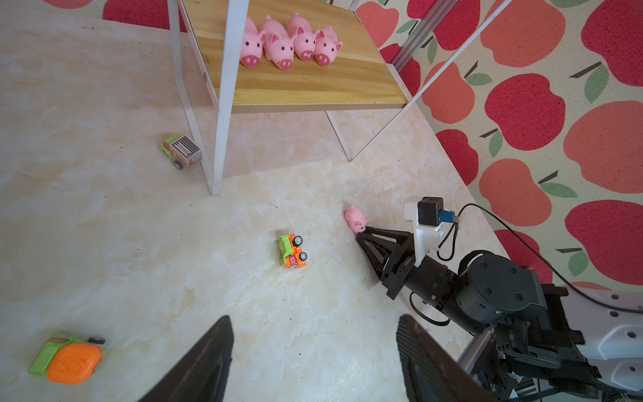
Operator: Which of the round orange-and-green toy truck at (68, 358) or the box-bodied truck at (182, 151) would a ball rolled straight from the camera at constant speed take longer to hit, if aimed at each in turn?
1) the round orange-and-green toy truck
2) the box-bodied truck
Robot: 2
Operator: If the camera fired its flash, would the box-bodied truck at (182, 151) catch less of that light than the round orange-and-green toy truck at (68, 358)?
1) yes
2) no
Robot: 1
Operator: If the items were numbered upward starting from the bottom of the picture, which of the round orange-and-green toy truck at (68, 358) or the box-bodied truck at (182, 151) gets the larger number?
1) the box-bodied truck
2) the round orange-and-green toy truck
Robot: 1
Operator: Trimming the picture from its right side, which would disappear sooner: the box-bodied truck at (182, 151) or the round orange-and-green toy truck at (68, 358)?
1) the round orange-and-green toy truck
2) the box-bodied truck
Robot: 2
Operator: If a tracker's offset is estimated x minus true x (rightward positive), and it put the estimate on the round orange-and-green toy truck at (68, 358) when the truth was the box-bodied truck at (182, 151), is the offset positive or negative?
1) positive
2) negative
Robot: 2
